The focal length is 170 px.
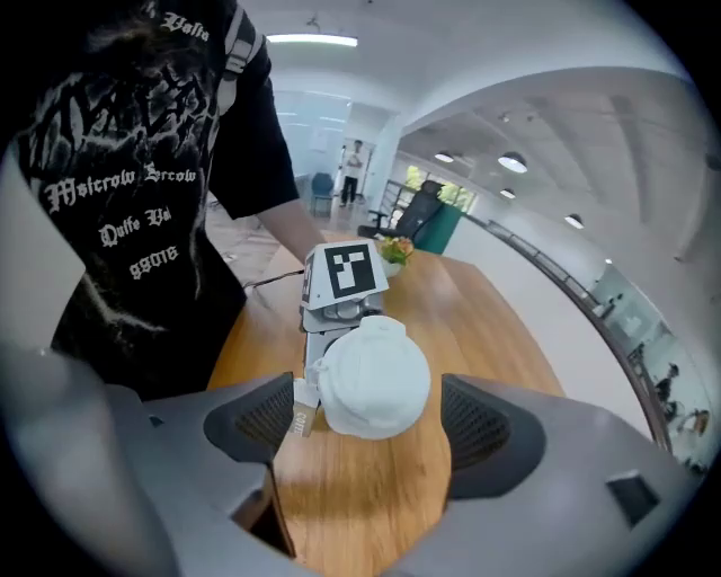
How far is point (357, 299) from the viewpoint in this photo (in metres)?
0.185

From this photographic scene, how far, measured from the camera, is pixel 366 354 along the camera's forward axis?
0.113 metres

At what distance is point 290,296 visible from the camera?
391 mm

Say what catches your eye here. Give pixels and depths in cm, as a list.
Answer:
- lid [372,378]: 10.3 cm

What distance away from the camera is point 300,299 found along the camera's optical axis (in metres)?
0.396

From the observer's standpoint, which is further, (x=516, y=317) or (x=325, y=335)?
(x=516, y=317)

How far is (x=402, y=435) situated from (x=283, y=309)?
0.344 metres

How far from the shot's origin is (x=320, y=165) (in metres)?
2.955

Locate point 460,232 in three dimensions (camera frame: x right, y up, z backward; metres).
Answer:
(0.693, 0.416, -1.103)

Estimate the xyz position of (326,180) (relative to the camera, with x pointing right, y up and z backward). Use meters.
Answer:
(-0.796, 2.261, -3.114)

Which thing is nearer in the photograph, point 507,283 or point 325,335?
point 325,335

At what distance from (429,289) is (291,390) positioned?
0.574 meters

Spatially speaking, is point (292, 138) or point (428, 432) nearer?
point (428, 432)

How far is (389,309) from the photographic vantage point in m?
0.450

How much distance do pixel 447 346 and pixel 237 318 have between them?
0.500 metres

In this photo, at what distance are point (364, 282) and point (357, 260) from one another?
0.025 meters

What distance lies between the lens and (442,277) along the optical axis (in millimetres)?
673

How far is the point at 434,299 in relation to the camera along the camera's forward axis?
1.774 ft
